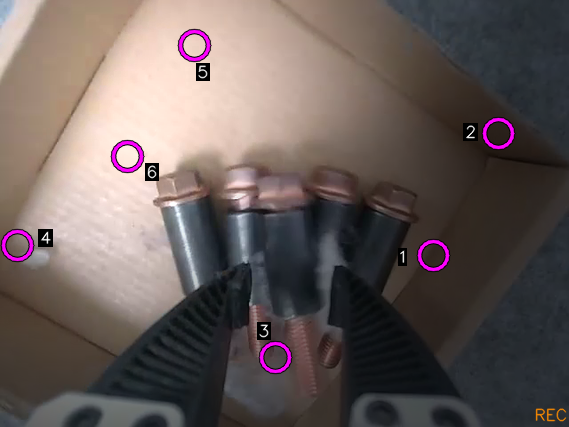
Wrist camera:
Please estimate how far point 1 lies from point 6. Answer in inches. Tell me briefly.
The distance is about 5.2 inches.
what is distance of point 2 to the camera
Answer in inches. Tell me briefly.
5.8 inches.
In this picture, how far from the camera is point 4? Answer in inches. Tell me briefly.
6.2 inches.
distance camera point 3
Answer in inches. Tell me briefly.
Around 6.8 inches.
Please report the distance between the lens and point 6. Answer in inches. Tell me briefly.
Depth: 6.0 inches.
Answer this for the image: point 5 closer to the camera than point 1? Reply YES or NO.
YES.
